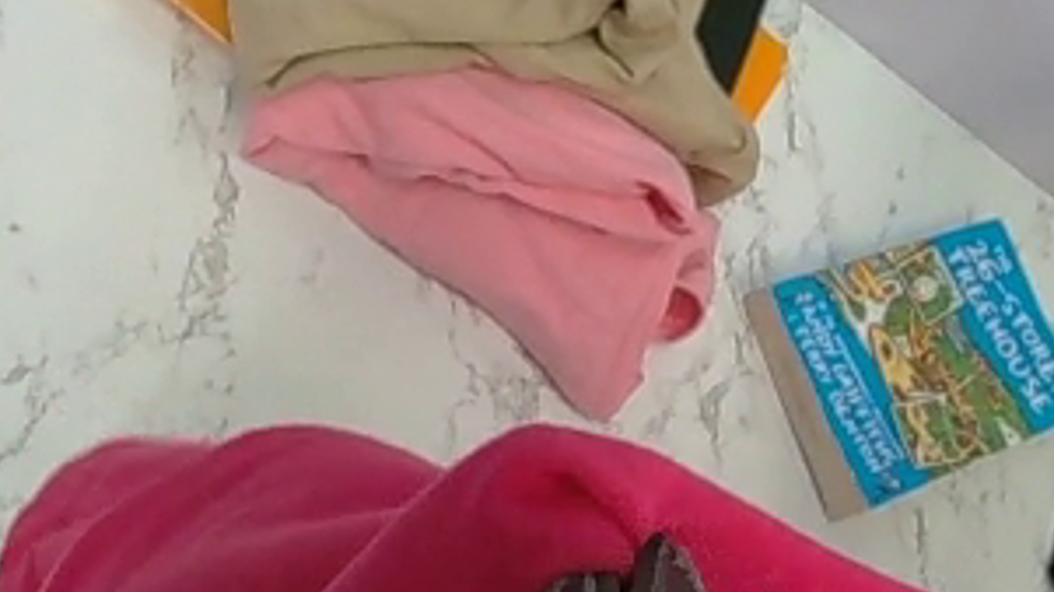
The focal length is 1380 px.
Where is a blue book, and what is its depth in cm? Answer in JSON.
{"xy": [919, 362], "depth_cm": 76.7}
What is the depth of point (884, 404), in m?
0.743
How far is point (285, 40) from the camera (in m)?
0.561
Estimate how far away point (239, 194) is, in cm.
60.7
